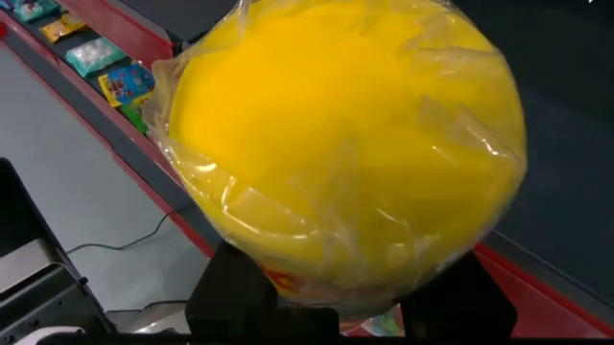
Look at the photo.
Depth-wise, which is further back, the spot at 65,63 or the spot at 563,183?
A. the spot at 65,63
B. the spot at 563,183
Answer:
A
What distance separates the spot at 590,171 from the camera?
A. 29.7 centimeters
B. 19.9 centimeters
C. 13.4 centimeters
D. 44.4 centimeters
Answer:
B
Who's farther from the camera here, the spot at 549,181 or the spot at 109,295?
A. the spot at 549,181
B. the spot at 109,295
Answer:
B
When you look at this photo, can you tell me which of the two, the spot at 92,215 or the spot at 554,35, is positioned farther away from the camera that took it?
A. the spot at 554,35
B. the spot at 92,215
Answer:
B
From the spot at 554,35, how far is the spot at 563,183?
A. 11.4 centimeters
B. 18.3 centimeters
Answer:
B
